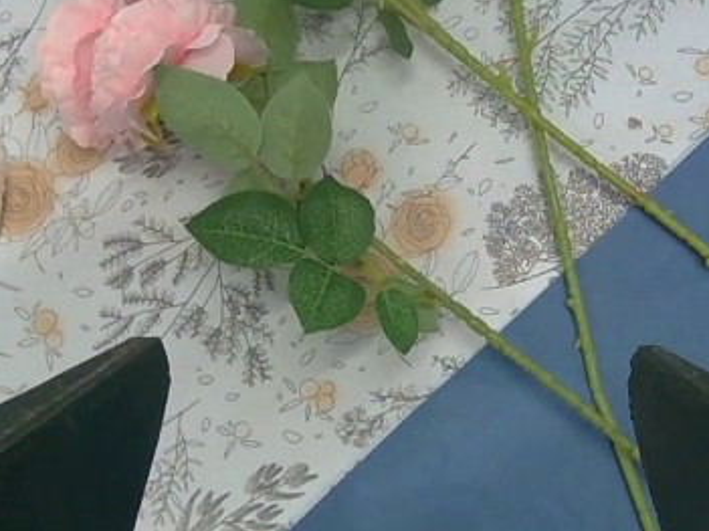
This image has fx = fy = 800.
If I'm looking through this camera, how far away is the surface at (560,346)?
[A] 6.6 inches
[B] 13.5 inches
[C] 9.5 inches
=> [B]
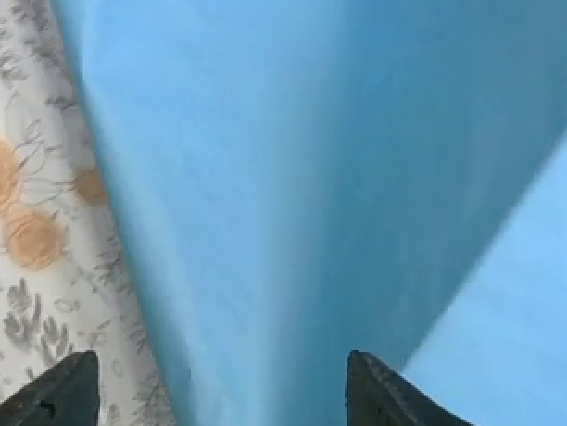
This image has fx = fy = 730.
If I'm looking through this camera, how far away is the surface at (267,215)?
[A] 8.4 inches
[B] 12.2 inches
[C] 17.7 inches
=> [B]
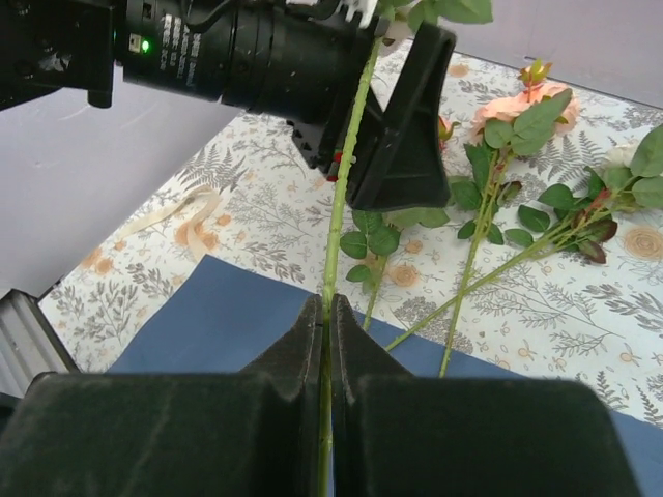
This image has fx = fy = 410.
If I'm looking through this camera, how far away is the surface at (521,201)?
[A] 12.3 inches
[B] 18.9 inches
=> [B]
